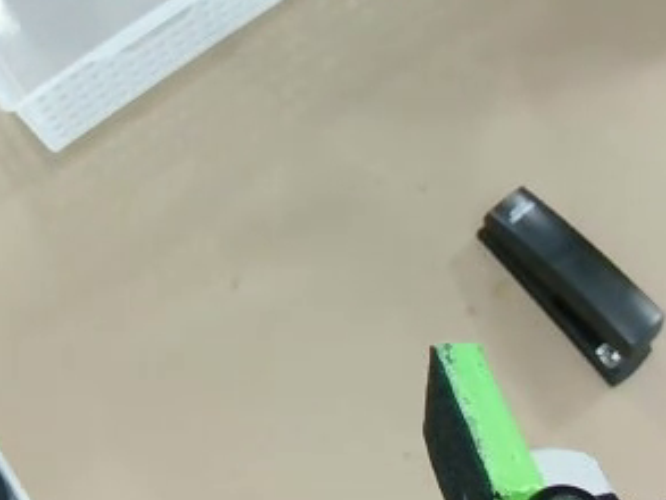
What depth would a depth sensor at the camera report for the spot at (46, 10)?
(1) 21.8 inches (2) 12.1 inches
(1)
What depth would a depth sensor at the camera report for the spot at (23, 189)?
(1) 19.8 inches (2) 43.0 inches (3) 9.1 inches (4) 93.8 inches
(1)
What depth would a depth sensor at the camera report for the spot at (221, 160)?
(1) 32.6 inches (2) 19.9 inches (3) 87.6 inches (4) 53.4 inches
(2)
